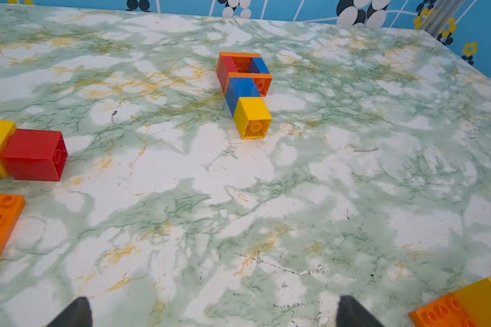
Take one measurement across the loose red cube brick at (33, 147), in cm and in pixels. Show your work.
True span ~ 4.4 cm
Endpoints: (32, 180), (35, 130)
Span in the image = sqrt((35 - 32)**2 + (180 - 130)**2) = 50 px
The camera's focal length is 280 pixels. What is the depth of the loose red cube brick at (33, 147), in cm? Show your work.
Depth = focal length * true span / span in the image = 280 * 4.4 / 50 = 24.6 cm
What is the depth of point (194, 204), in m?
0.28
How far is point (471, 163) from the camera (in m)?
0.41
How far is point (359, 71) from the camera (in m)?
0.52
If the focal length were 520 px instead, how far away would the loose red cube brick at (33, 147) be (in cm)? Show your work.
Depth = focal length * true span / span in the image = 520 * 4.4 / 50 = 45.8 cm
